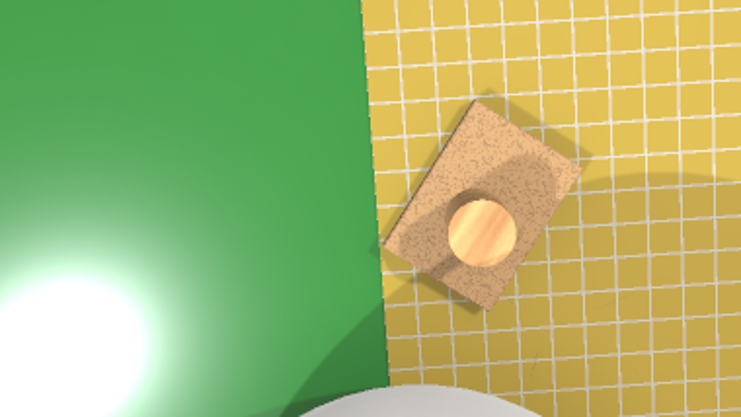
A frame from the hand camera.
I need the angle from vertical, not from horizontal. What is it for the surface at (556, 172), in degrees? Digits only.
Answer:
90
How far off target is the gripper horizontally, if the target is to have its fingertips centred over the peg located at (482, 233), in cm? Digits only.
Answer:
1.7
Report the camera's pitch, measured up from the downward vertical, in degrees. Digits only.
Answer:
8
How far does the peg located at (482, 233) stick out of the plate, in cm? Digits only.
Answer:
3.2
